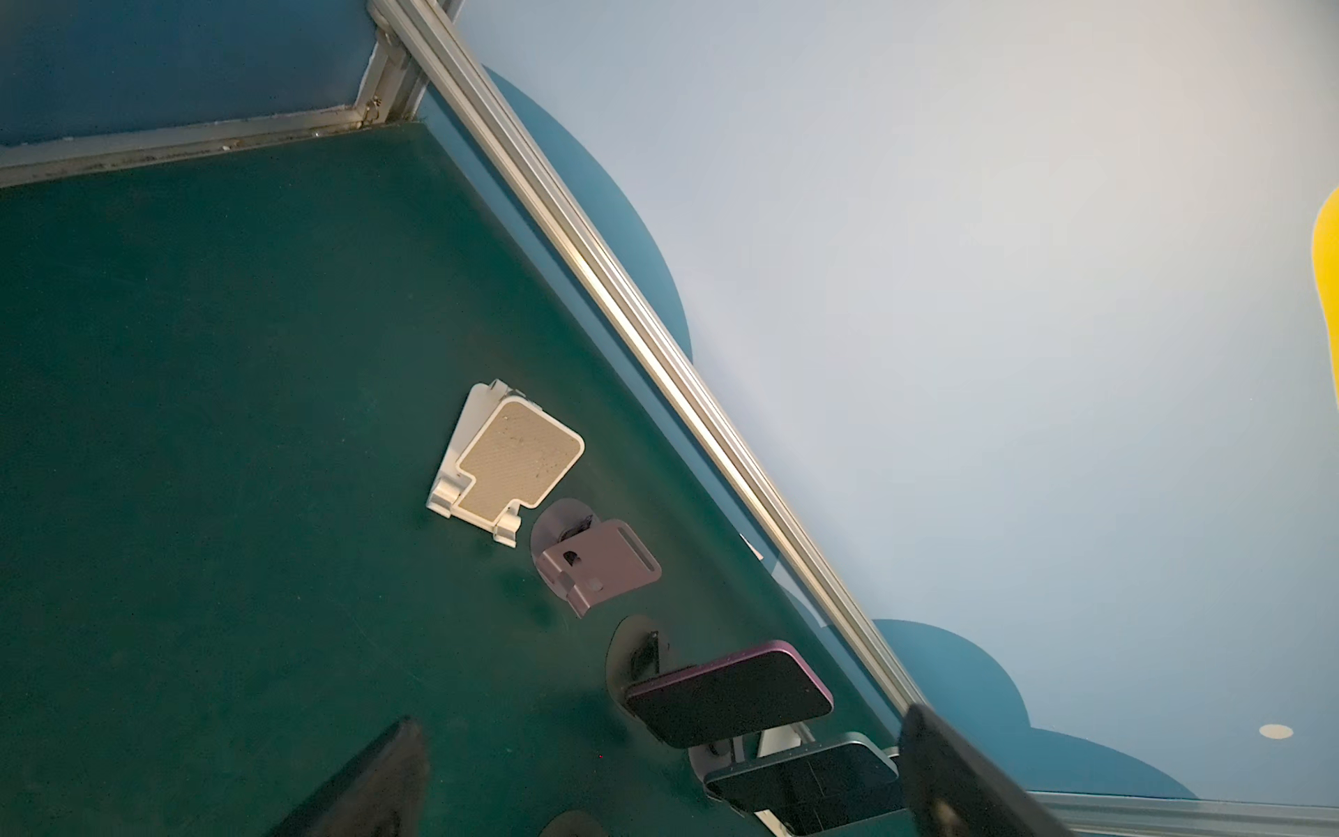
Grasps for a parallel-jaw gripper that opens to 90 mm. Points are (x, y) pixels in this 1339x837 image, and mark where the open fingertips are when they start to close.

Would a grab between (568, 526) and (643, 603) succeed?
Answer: Yes

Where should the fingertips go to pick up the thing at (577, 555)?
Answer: [[578, 522], [642, 592]]

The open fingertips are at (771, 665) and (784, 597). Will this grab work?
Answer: No

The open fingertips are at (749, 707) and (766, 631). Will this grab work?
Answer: Yes

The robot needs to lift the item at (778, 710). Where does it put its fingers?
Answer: [[741, 630], [804, 725]]

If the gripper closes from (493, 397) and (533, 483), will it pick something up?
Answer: No

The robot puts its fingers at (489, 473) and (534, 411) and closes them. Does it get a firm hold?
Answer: Yes

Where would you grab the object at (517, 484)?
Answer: [[469, 412], [572, 476]]

